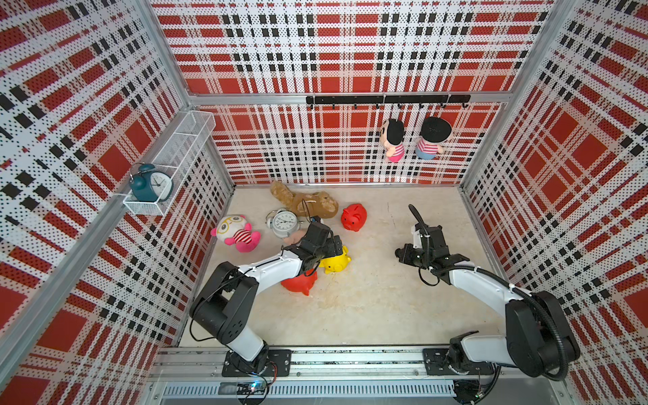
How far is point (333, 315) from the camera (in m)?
0.853
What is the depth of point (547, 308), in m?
0.441
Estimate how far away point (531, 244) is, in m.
0.860
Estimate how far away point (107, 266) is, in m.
0.609
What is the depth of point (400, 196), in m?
1.223
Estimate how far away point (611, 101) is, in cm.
60.4
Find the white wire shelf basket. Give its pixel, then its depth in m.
(176, 158), 0.802 m
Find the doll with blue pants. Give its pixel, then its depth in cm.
(434, 131), 94.1 cm
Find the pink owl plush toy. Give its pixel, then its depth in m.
(235, 229), 0.994 m
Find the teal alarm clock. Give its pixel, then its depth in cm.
(148, 185), 62.2 cm
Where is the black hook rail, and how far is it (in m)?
(442, 99), 0.903 m
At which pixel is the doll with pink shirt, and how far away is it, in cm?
(392, 131), 98.6 cm
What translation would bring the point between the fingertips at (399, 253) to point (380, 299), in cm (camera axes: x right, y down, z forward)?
-7.8, 15.7, -3.3
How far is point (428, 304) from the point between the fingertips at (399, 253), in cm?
19.6
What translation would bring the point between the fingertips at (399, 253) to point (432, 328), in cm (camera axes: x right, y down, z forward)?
8.6, 23.1, -8.8
